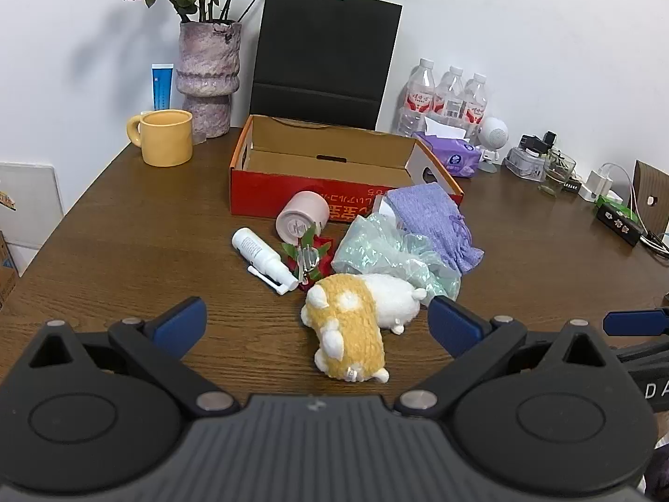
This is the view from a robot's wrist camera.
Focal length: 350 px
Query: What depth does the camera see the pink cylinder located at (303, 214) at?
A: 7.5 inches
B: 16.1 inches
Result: B
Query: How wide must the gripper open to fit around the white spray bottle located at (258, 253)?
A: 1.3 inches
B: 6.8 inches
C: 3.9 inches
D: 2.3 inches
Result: A
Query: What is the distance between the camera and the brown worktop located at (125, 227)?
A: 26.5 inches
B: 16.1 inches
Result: B
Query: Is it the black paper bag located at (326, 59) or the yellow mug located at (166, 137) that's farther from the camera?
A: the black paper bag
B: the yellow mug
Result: A
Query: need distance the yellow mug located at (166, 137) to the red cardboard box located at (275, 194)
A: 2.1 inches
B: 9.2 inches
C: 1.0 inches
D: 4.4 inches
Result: B
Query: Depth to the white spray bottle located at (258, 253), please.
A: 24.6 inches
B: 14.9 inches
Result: B
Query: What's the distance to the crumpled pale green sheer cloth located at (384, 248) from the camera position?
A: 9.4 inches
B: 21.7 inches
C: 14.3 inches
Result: C
